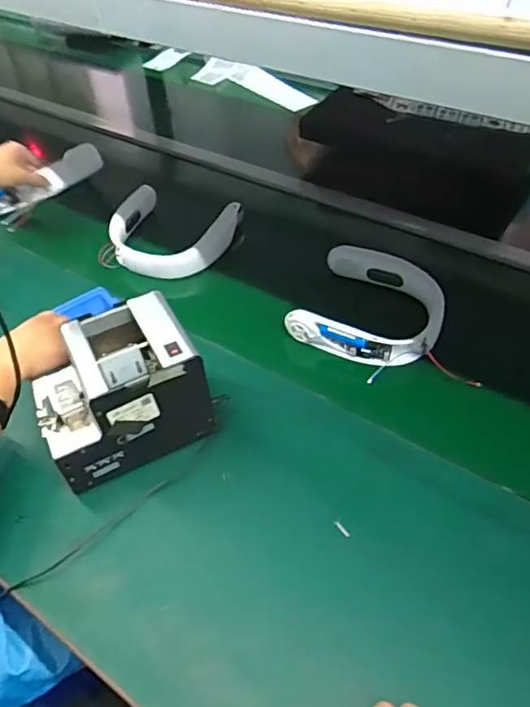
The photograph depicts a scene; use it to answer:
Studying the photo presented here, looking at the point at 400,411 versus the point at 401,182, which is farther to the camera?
the point at 401,182

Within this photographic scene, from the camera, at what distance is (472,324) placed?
1.232m

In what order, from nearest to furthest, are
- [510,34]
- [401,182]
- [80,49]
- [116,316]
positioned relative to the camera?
[510,34], [116,316], [401,182], [80,49]

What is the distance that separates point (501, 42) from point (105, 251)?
757mm

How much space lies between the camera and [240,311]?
0.934 m

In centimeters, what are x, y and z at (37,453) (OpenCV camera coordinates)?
(-28.6, 12.6, 69.5)

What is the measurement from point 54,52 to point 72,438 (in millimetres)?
2117

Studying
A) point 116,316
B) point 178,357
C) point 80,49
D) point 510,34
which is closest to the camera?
point 510,34

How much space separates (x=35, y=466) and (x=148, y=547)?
0.187 meters

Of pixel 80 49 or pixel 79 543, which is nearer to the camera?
pixel 79 543

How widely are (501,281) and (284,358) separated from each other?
0.552 metres

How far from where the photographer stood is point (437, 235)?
1.279 m

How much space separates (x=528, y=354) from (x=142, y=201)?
0.834m

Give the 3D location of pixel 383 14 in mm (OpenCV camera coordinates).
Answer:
(83, -238, 388)

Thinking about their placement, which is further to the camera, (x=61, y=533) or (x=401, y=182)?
(x=401, y=182)

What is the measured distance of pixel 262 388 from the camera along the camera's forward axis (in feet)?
2.383

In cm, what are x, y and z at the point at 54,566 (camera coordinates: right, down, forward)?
(-22.8, 23.0, 59.8)

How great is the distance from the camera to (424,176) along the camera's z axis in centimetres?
135.9

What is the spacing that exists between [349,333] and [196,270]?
0.314 m

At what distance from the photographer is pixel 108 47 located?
1.938 m

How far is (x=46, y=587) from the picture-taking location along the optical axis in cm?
58.1

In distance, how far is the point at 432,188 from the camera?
4.463ft

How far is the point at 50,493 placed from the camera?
2.167ft
